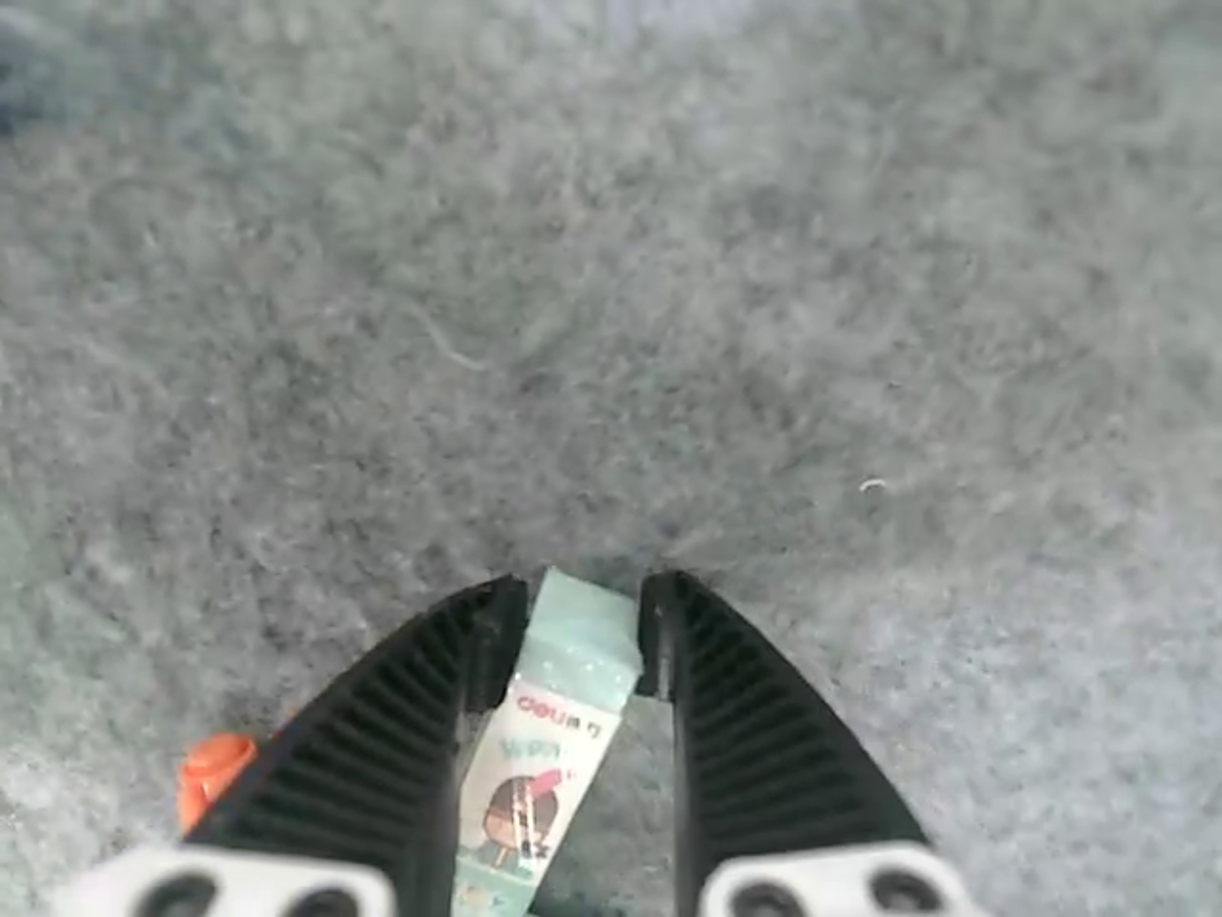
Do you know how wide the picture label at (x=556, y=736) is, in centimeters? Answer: 1.7 cm
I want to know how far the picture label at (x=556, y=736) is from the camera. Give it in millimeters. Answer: 121 mm
